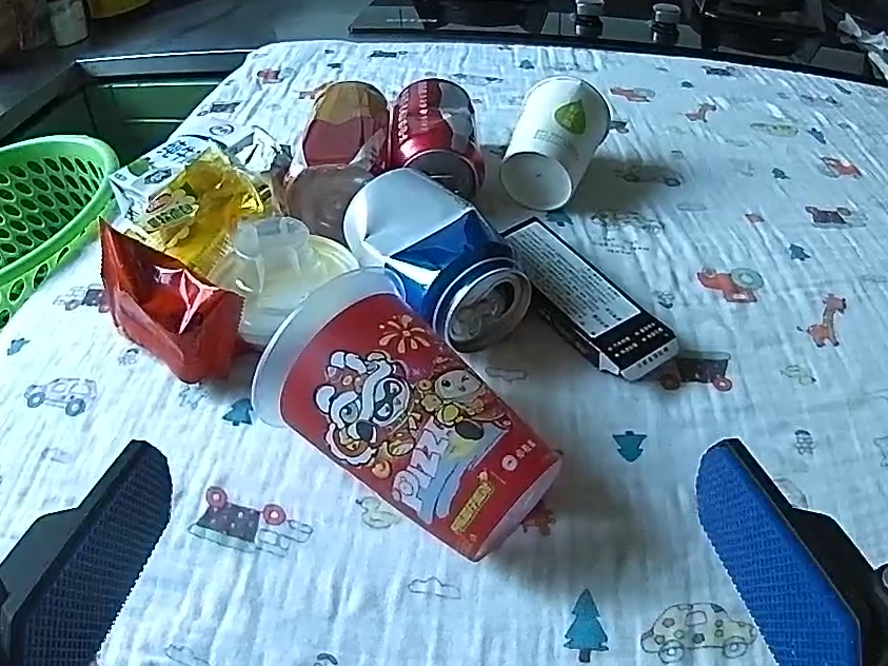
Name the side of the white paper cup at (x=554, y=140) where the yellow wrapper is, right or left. Left.
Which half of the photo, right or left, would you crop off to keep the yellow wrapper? Right.
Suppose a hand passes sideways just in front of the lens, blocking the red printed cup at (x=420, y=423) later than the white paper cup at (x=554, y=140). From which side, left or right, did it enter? Right.
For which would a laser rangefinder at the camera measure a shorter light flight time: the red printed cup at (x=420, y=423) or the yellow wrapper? The red printed cup.
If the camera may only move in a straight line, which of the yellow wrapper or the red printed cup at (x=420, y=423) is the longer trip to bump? The yellow wrapper.
